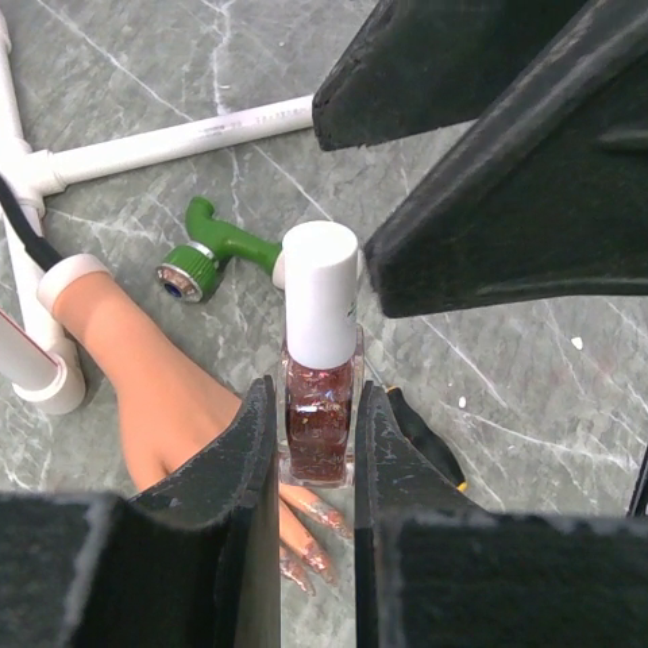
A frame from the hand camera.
1. Which wording, closer to or farther from, turns 'the nail polish bottle near (320, 384) is ___ the lens than the peach mannequin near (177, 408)' into an incorrect statement?
Farther from.
2. If someone viewed this photo upside down, would the green fitting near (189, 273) look higher than the peach mannequin to them?
No.
3. In top-left-origin pixel coordinates, would checking whether the y of the green fitting is below the y of the nail polish bottle near (320, 384) numerically return true?
Yes.
4. Suppose you stand behind the camera facing the same way. Which shoulder, right or left, is the green fitting farther from?
Right.
5. Which direction, left or right from the camera's perspective, does the green fitting travel if someone pushes it directly away from the nail polish bottle near (320, 384)?
Left.
6. If arms enter from the left and right edges of the photo and the nearer arm always does the grasp, should the left arm take the peach mannequin?
Yes.
